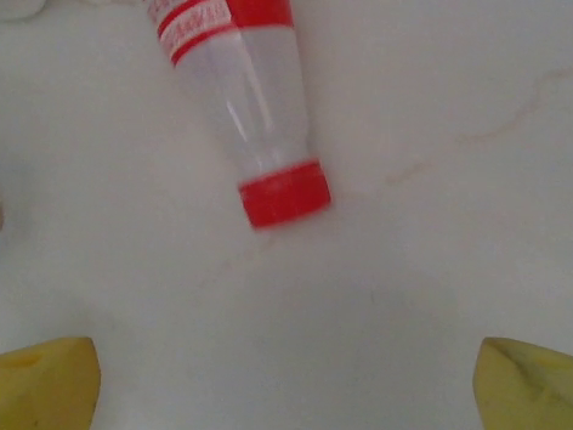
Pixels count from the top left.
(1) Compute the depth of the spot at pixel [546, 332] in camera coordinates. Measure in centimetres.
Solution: about 16.8 centimetres
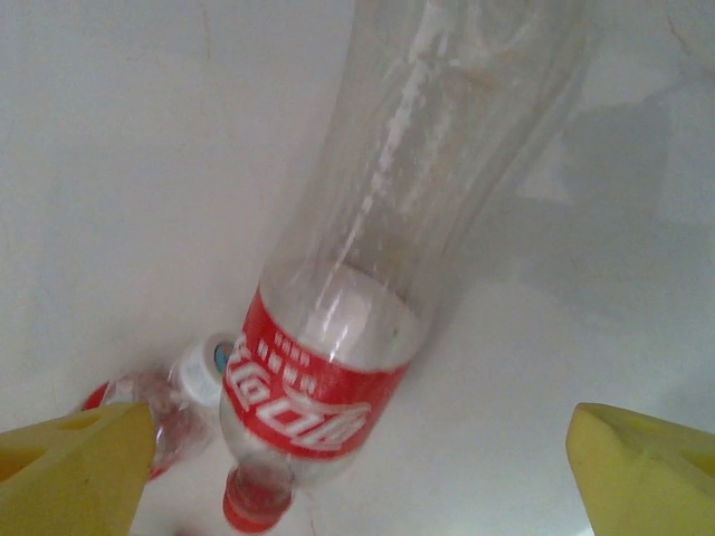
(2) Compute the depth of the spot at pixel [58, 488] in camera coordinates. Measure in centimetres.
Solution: about 6.6 centimetres
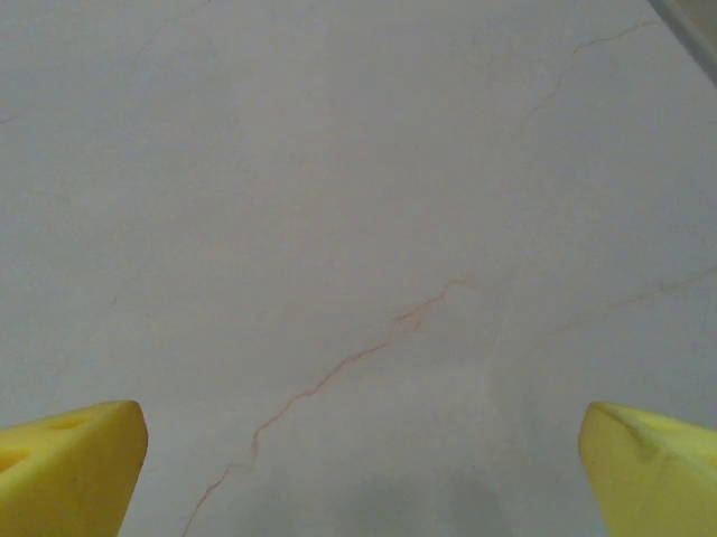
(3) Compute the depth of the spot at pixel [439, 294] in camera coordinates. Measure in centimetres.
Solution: about 19.3 centimetres
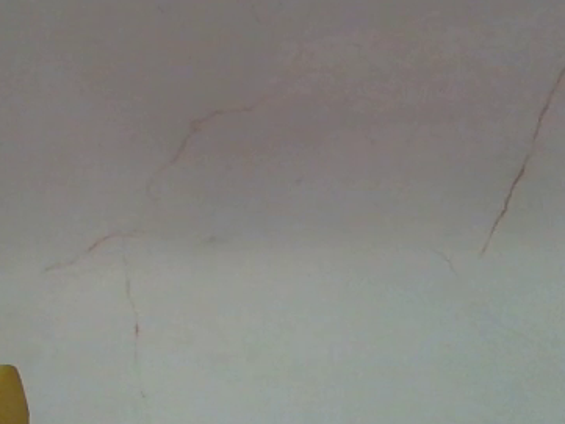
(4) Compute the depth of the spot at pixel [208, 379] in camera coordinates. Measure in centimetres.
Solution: about 21.4 centimetres
